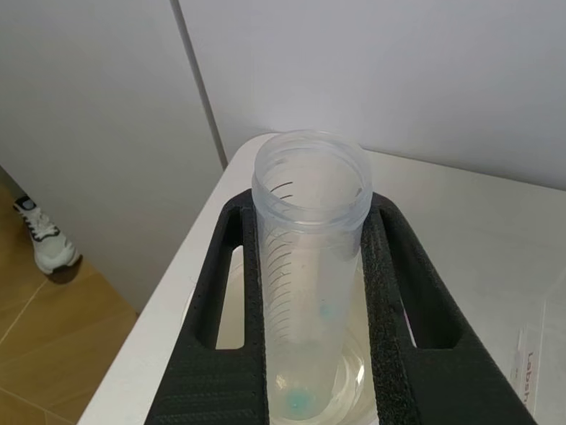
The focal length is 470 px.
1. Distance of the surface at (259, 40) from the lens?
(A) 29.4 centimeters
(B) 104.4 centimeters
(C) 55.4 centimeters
A
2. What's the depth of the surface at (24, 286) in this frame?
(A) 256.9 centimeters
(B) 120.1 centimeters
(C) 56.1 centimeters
B
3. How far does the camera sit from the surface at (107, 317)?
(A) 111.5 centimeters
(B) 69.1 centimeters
A
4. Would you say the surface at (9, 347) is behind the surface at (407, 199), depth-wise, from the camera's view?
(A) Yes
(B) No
A
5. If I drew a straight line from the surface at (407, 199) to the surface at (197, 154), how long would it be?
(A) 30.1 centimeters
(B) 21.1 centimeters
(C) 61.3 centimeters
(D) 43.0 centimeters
B
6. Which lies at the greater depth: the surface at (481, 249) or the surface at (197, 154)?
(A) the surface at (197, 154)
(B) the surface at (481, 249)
A
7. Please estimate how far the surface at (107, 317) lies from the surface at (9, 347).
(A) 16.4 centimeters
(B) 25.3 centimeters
B
